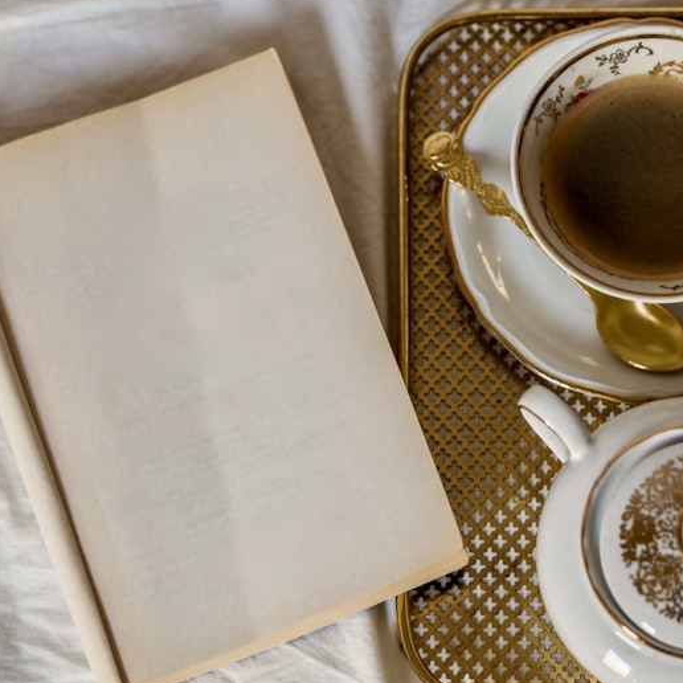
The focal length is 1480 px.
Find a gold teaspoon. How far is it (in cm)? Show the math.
Pixel: (612, 313)
Endpoints: (426, 138), (681, 368)
Size in pixels = √((681 - 426)² + (368 - 138)²) = 343 px
Physical size ≈ 13.0 cm
Depth = focal length · physical size / size in pixels = 1480 · 13.0 / 343 = 56.1 cm
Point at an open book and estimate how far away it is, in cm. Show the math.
Pixel: (191, 379)
Endpoints: (95, 114), (286, 638)
Size in pixels = √((286 - 95)² + (638 - 114)²) = 558 px
Physical size ≈ 21.7 cm
Depth = focal length · physical size / size in pixels = 1480 · 21.7 / 558 = 57.6 cm
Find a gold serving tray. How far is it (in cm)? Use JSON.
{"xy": [483, 379], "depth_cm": 58.4}
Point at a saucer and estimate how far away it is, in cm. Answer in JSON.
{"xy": [567, 310], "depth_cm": 57.4}
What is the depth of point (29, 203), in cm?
58.2
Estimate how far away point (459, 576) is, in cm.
57.9
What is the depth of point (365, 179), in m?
0.61
